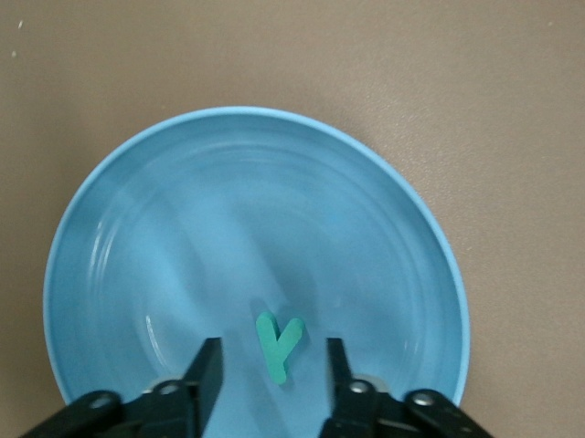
From the look of it, the point at column 86, row 149 is 7in from the camera.
Seen from the camera, the point at column 360, row 406 lies at a depth of 4in.
The distance from the camera to the point at column 543, row 307 comes out to 6in.
The distance from the camera to the point at column 84, row 277 comes out to 7in.
Relative to the camera, the point at column 484, row 87 sits at a depth of 6in.
Along the camera's viewing axis, the point at column 271, row 163 is 6in out.
